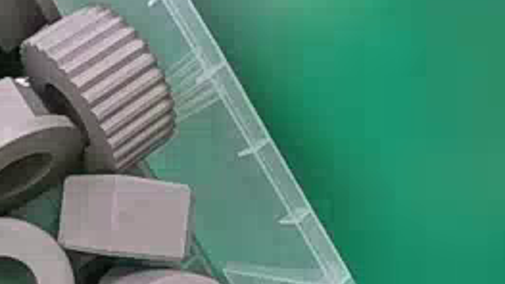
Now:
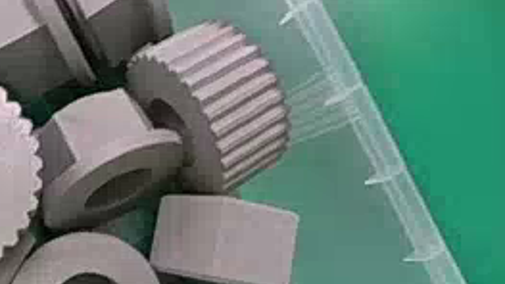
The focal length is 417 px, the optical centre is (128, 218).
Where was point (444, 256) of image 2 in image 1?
[311, 217]
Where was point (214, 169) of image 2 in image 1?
[106, 149]
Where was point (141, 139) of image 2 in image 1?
[29, 125]
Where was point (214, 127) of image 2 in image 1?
[97, 109]
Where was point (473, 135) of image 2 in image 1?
[376, 95]
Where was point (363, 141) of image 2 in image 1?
[233, 115]
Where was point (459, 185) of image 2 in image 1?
[365, 143]
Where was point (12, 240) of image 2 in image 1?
out of view
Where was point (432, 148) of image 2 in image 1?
[339, 110]
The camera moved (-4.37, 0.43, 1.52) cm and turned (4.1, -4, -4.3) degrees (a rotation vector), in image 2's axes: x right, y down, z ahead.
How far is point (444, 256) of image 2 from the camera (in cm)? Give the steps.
In image 1: (311, 217)
Lens distortion: small
With the camera's turn undone = (311, 217) rotated by (-4.1, 4, 4.3) degrees = (346, 263)
Disparity in x = 346 - 444 = -98 px
Pixels from centre = 346 - 128 = 218 px
Depth = (focal length · move right - pixels from centre · move ahead) / disparity = (417 · (-4.37) - 218 · 1.52) / (-98) = (-1822.29 - 331.36) / (-98) = -2153.65 / (-98) = 22.0 cm
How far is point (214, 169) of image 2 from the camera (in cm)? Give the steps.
In image 1: (106, 149)
Lens distortion: small
With the camera's turn undone = (106, 149) rotated by (-4.1, 4, 4.3) degrees = (139, 179)
Disparity in x = 139 - 214 = -75 px
Pixels from centre = 139 - 128 = 11 px
Depth = (focal length · move right - pixels from centre · move ahead) / disparity = (417 · (-4.37) - 11 · 1.52) / (-75) = (-1822.29 - 16.72) / (-75) = -1839.01 / (-75) = 24.5 cm
